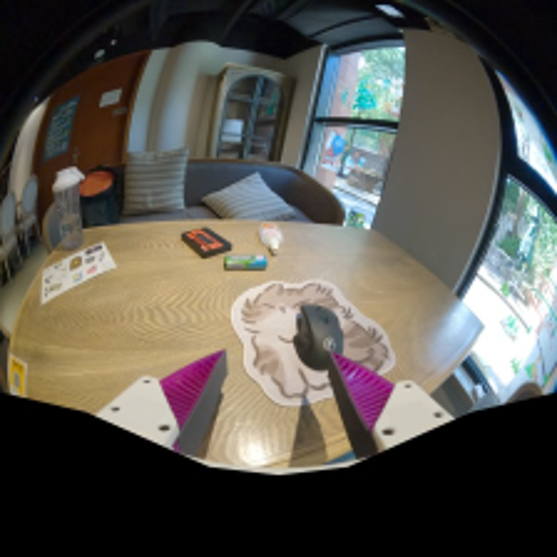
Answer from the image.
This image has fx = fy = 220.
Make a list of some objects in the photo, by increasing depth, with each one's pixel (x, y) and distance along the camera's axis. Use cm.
1. black computer mouse: [319, 334]; 28.1 cm
2. green battery: [232, 262]; 43.2 cm
3. black orange cassette: [205, 242]; 48.0 cm
4. white plastic bottle: [269, 232]; 57.2 cm
5. striped pillow: [152, 180]; 108.4 cm
6. striped pillow: [249, 197]; 130.0 cm
7. brown leather sofa: [312, 202]; 146.2 cm
8. wooden display cabinet: [249, 118]; 182.9 cm

